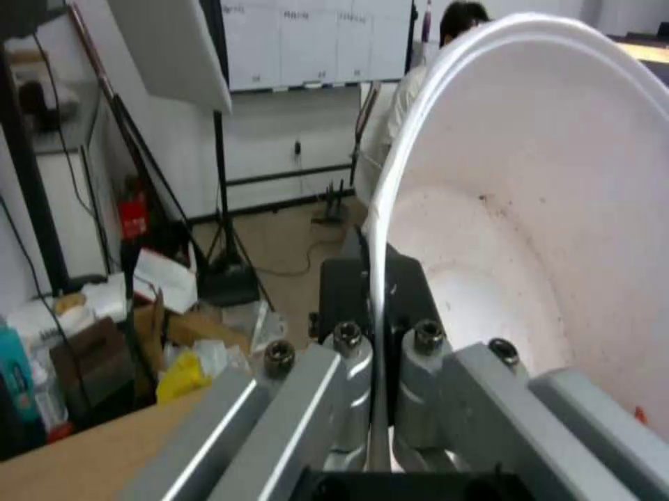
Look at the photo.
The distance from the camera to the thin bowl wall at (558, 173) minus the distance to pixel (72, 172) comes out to -1.129 m.
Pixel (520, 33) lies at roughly 0.162 m from the camera.
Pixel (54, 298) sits 0.986 m from the camera.
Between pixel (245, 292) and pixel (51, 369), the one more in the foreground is pixel (51, 369).
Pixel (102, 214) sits 1.537 m from the camera.
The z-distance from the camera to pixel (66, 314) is 0.881 m.
